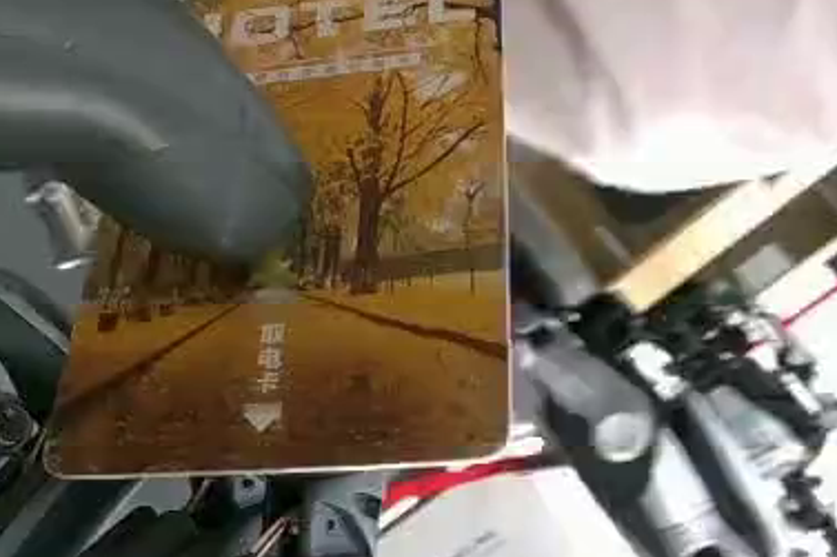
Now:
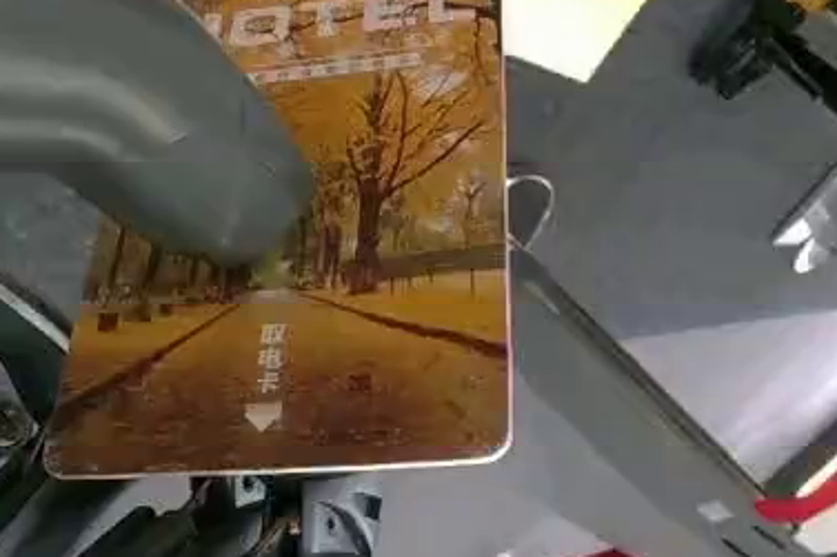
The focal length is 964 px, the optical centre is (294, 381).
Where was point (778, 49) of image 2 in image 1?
hidden
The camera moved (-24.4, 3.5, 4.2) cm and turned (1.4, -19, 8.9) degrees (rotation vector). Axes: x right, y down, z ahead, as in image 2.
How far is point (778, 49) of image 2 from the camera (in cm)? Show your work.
In image 1: hidden, so can't triangulate
Estimated depth ≈ 208.2 cm
